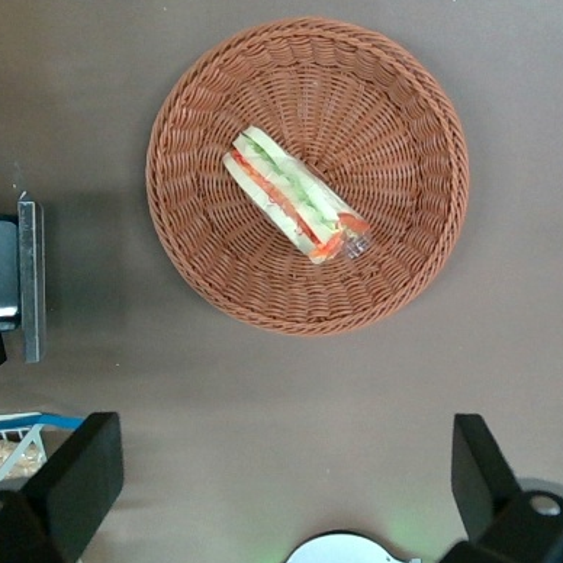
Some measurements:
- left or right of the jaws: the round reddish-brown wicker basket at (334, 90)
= right
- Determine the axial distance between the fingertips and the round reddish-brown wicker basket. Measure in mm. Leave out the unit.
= 388
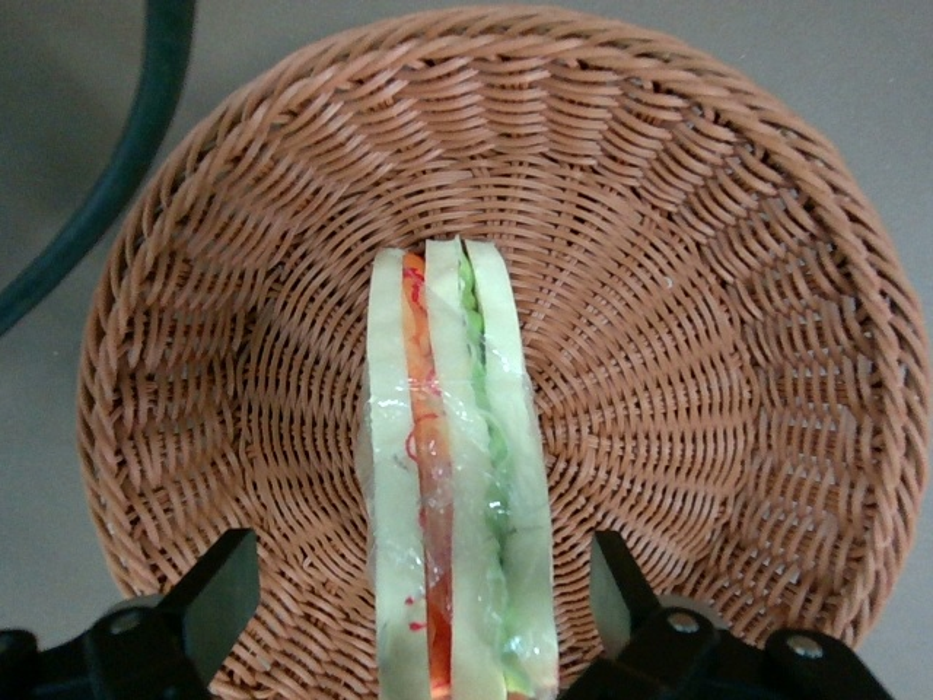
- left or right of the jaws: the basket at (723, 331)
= right
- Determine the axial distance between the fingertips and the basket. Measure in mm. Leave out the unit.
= 70
